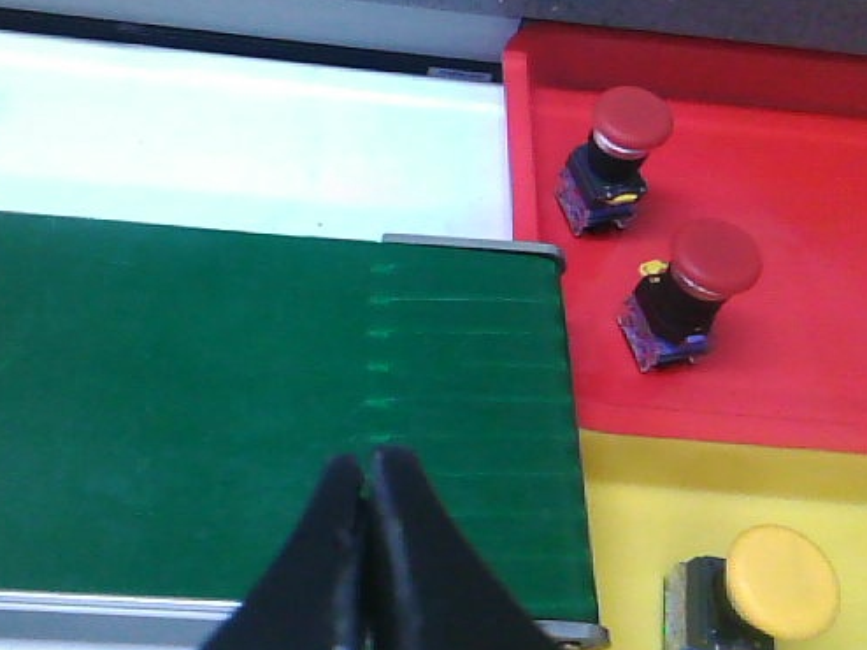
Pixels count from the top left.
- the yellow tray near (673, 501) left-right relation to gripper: right
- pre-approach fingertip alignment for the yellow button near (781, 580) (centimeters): 13.6 to the right; 12.6 down
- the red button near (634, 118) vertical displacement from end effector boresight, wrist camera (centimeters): 0.1 up
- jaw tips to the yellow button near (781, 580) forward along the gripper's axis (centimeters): 14.3
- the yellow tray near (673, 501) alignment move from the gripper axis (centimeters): 13.1 to the right; 15.3 down
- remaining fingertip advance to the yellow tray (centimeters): 22.8
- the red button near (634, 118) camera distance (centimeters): 40.5
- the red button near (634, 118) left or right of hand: right
